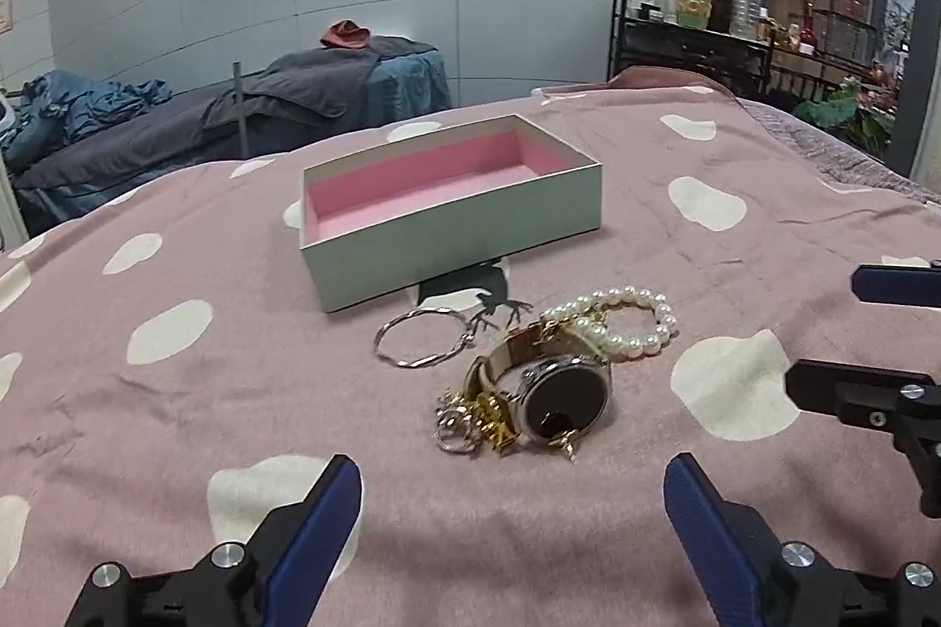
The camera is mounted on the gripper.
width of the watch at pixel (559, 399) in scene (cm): 6.3
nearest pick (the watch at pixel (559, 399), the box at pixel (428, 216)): watch
